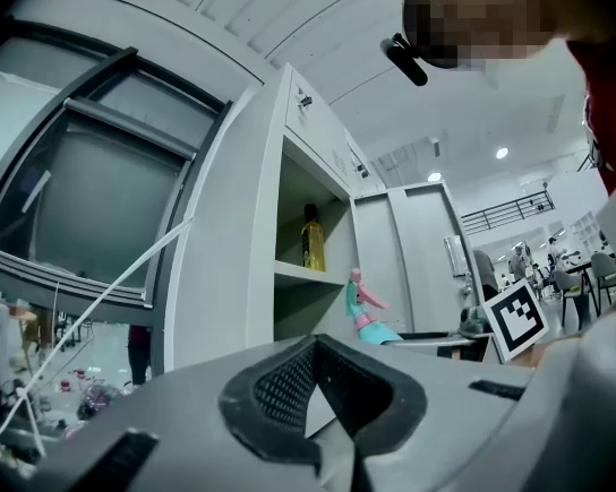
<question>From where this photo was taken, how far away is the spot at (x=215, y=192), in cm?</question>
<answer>Somewhere near 35.1 centimeters.</answer>
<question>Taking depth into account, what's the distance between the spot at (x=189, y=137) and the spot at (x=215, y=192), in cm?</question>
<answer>Somewhere around 110.5 centimeters.</answer>
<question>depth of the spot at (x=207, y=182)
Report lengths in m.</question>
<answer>Roughly 0.487 meters.</answer>
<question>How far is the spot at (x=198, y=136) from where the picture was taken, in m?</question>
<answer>1.025 meters from the camera.</answer>
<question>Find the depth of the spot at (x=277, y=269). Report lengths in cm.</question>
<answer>About 26.0 centimeters from the camera.</answer>
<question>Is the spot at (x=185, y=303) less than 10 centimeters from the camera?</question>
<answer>no</answer>
